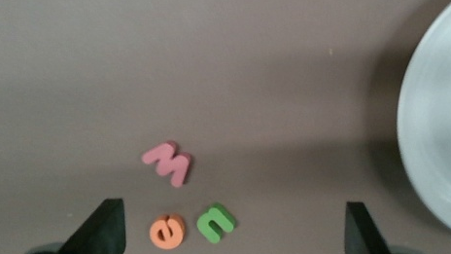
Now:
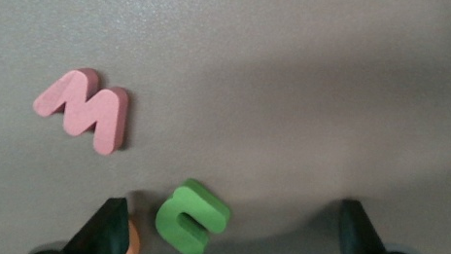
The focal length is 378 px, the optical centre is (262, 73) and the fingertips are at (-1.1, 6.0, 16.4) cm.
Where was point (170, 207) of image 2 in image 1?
[205, 217]
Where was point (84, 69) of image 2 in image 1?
[170, 142]
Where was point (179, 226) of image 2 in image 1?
[209, 226]
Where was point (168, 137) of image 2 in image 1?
[210, 181]
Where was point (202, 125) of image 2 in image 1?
[228, 177]
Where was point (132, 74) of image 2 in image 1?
[195, 147]
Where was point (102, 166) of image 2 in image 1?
[172, 192]
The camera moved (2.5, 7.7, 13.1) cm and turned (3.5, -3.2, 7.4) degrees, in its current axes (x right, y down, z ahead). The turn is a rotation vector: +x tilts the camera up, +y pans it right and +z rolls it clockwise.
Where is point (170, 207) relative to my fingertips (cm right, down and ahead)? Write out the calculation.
In image 1: (205, 217)
Lens distortion: small
Corrected for the turn = (205, 217) rotated by (-3.5, 3.2, -7.4) degrees = (246, 248)
Disparity in x = 246 - 170 = 76 px
Pixels from centre = 246 - 262 = -16 px
Depth = (focal length · move right - pixels from centre · move ahead) / disparity = (378 · 2.5 - (-16) · 13.1) / 76 = (945 - (-209.6)) / 76 = 1154.6 / 76 = 15.2 cm
Right of the camera = (x - centre x) · depth / focal length = (170 - 262) · 15.2 / 378 = -3.7 cm
Down from the camera = (y - centre y) · depth / focal length = (207 - 73) · 15.2 / 378 = 5.4 cm
Offset = (right, down, depth) - fingertips = (-3.7, 5.4, 15.2) - (-1.1, 6.0, 16.4) = (-2.6, -0.6, -1.2) cm
Between the fingers? maybe
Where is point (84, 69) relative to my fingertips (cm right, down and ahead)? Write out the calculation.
In image 1: (170, 142)
Lens distortion: small
Corrected for the turn = (170, 142) rotated by (-3.5, 3.2, -7.4) degrees = (202, 175)
Disparity in x = 202 - 84 = 118 px
Pixels from centre = 202 - 262 = -60 px
Depth = (focal length · move right - pixels from centre · move ahead) / disparity = (378 · 2.5 - (-60) · 13.1) / 118 = (945 - (-786)) / 118 = 1731 / 118 = 14.7 cm
Right of the camera = (x - centre x) · depth / focal length = (84 - 262) · 14.7 / 378 = -6.9 cm
Down from the camera = (y - centre y) · depth / focal length = (69 - 73) · 14.7 / 378 = -0.2 cm
Offset = (right, down, depth) - fingertips = (-6.9, -0.2, 14.7) - (-1.1, 6.0, 16.4) = (-5.8, -6.2, -1.7) cm
Between the fingers? no
